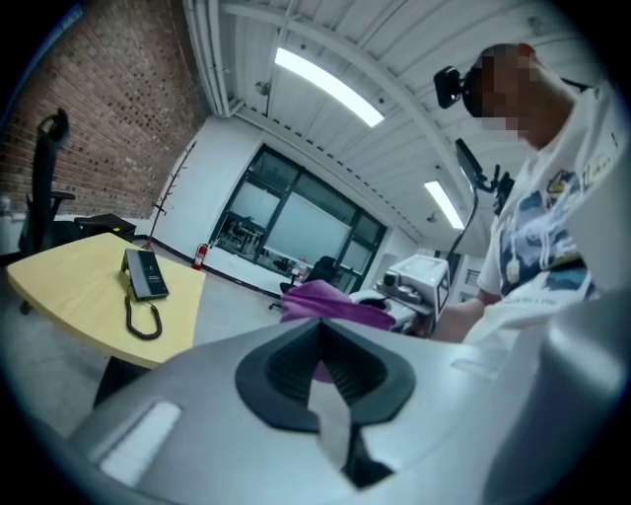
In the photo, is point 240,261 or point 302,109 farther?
point 240,261

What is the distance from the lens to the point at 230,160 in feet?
7.001

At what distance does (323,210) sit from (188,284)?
2889mm

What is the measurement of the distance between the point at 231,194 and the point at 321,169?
176.6 centimetres

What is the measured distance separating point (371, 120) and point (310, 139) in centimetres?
150.0

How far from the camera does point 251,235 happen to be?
2.660 metres

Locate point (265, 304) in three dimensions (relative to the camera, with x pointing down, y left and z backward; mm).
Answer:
(910, 825, -2260)

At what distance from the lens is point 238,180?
2.326m

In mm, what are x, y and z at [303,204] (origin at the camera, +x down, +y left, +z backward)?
(-894, 272, -2956)

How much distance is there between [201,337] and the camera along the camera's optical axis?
3.238 feet

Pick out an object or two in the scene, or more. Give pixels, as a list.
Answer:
- telephone (147, 275)

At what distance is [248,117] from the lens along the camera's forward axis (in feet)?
6.544

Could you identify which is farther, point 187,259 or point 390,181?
point 390,181

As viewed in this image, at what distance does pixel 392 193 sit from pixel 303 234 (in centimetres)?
202.9

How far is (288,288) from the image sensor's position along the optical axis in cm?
216.9

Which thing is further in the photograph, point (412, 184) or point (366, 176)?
point (366, 176)

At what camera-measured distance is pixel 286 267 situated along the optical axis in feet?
9.670

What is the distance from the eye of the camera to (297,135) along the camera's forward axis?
2332 mm
